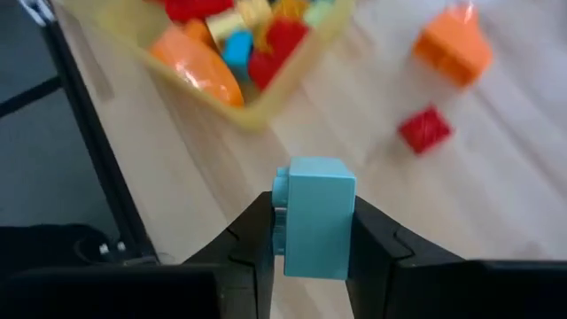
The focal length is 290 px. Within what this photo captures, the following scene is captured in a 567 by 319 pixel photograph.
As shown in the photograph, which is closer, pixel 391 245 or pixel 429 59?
pixel 391 245

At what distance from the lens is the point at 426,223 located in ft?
0.785

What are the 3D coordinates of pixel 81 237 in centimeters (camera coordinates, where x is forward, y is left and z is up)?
(24.9, 17.4, -6.9)

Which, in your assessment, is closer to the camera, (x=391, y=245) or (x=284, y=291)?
(x=391, y=245)

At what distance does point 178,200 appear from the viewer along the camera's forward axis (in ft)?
0.846

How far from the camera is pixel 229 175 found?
0.856 ft

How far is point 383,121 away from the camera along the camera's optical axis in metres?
0.265

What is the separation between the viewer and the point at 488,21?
0.938 ft

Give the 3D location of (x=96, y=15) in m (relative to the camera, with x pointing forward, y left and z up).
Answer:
(0.317, 0.206, 0.157)

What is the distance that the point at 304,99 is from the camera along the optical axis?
0.906ft

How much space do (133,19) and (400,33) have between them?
28.2 cm

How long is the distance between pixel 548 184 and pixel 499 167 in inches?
1.58

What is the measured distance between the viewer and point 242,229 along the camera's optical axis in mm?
75

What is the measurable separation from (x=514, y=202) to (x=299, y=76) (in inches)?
8.41

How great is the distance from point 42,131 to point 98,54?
950 mm

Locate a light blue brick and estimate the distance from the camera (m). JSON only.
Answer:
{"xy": [312, 217], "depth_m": 0.084}

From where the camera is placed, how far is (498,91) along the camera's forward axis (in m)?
0.266

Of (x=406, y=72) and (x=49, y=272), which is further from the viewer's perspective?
(x=406, y=72)
